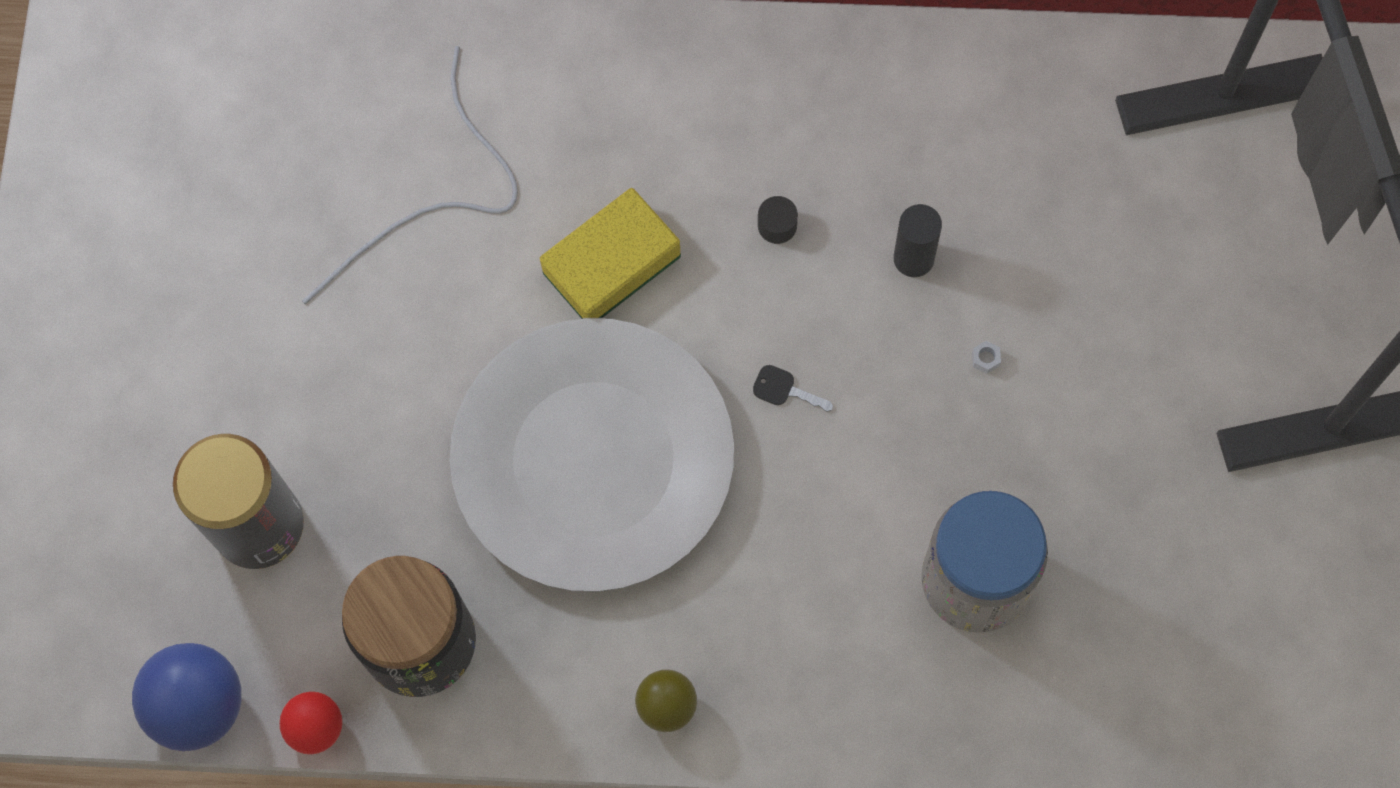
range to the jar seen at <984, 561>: 146 cm
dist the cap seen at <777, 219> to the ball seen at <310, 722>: 49 cm
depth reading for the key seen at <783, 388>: 161 cm
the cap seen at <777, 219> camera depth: 163 cm
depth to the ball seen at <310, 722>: 150 cm
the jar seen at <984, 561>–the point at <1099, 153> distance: 37 cm
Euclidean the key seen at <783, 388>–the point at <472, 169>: 29 cm
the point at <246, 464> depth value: 147 cm
